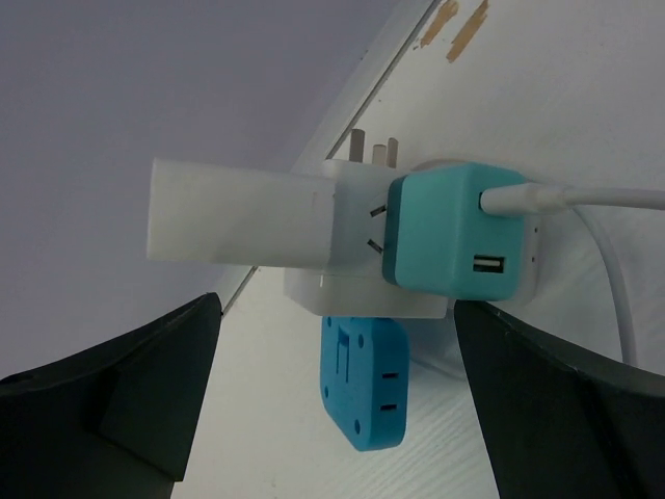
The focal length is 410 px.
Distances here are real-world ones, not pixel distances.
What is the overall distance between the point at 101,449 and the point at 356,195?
0.334 feet

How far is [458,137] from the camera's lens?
0.673ft

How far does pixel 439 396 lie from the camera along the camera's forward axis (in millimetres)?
206

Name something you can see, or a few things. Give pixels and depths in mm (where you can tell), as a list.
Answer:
- purple back wall (155, 73): 192 mm
- socket (357, 294): 153 mm
- teal plug (457, 234): 114 mm
- blue plug (367, 379): 158 mm
- flatter white block (239, 213): 120 mm
- white cable (597, 197)

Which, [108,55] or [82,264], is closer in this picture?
[108,55]

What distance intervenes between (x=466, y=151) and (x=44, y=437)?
194 millimetres

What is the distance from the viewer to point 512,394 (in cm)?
10.1

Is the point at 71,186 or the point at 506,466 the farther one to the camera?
the point at 71,186

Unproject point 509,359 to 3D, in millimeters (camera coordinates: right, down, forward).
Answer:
(43, 26, 103)

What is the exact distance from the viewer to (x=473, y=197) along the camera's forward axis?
11.3 centimetres

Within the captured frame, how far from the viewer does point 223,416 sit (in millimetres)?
307

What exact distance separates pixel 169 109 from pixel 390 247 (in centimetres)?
14.2

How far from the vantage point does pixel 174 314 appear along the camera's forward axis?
0.12 m

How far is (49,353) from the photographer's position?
27.9cm

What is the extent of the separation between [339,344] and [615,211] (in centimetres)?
12.8

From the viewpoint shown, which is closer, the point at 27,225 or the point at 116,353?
the point at 116,353

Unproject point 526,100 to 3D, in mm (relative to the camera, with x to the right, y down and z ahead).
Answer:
(85, -72, 186)

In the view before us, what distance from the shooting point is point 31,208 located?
0.20 meters
